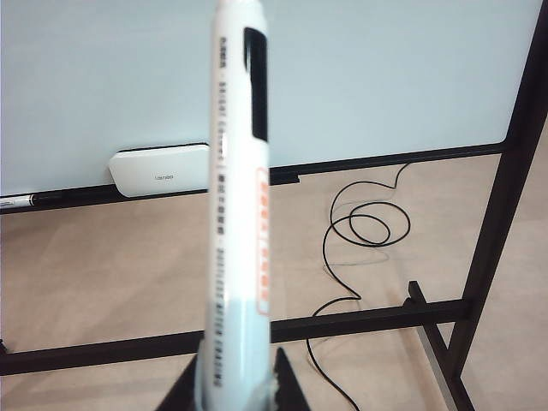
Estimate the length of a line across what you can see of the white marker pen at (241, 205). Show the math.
Real size ≈ 1.3 cm
Opposite edges: (210, 205), (267, 205)
Size in pixels = 267 - 210 = 57 px
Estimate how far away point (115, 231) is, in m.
1.59
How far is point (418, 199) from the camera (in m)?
1.56
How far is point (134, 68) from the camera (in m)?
0.44
